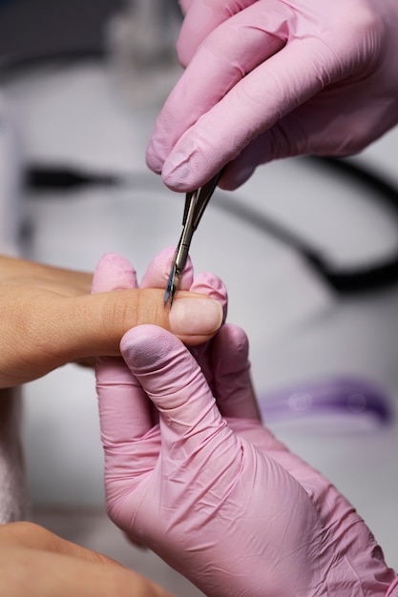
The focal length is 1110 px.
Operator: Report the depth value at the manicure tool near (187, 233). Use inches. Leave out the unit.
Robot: 11.9
